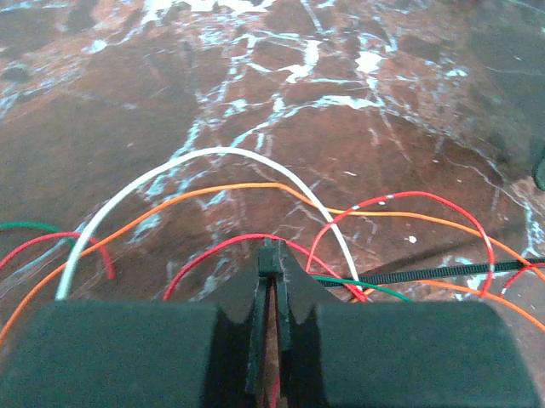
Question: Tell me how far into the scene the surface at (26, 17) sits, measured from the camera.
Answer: 18.6 centimetres.

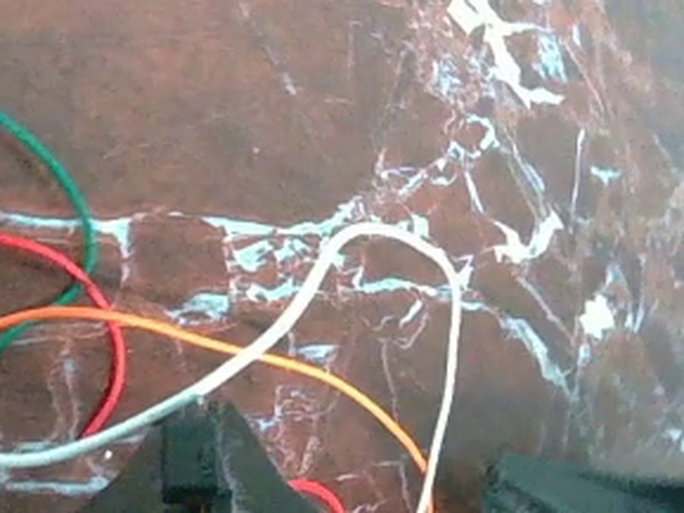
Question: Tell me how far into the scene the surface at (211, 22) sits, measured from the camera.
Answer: 22.9 centimetres.

